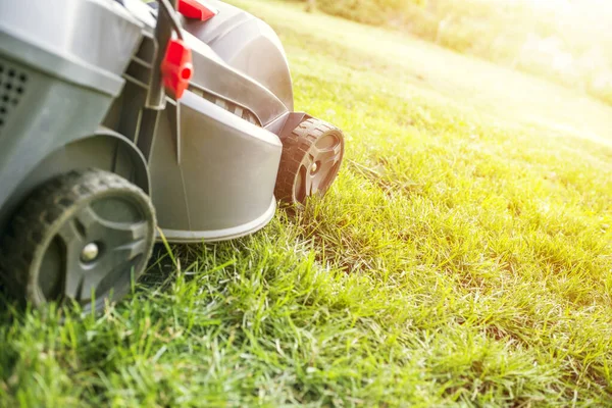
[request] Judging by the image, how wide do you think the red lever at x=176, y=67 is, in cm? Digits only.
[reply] 3.6
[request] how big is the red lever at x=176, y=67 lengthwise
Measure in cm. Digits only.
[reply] 6.5
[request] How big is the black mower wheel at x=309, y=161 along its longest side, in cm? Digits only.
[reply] 14.4
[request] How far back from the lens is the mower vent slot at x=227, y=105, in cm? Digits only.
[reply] 106.1
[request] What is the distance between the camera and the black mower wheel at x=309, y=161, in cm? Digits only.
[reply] 125.6
